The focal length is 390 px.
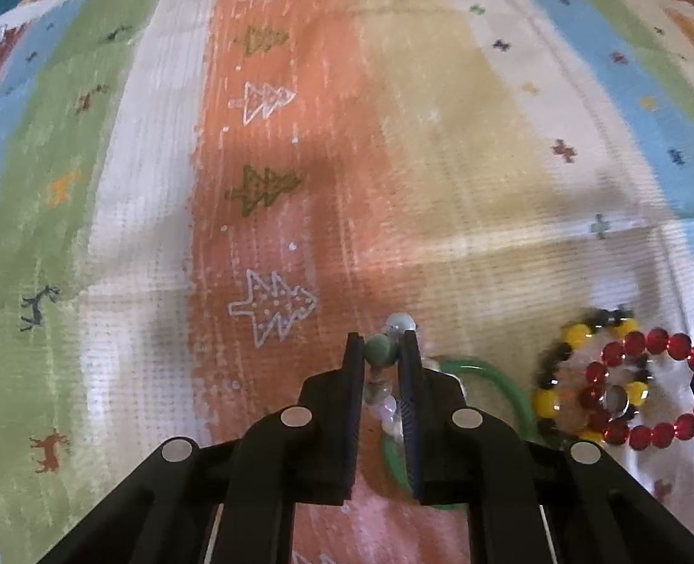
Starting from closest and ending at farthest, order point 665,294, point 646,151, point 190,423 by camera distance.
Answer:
1. point 190,423
2. point 665,294
3. point 646,151

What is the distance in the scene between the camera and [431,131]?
219 mm

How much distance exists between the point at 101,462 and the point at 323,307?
5.62 inches

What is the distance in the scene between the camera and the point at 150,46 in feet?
0.791

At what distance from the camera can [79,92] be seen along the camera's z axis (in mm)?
228

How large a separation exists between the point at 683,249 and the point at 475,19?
0.257 meters

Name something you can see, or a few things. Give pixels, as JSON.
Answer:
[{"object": "red bead bracelet", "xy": [646, 384]}]

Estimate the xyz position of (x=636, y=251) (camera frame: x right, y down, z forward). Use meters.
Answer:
(0.182, -0.016, 0.193)

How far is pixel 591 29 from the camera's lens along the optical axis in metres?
0.284

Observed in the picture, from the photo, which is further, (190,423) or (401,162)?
(401,162)

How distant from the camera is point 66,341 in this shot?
167mm

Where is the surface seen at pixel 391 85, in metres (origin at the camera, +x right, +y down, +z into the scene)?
(0.028, -0.130, 0.232)

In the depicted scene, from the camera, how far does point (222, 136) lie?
0.213m

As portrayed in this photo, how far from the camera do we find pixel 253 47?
0.790 ft

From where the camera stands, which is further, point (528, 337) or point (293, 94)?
point (293, 94)

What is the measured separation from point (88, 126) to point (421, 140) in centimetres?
23.5

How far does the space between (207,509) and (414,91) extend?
24.9 centimetres

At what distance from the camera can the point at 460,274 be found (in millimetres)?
190
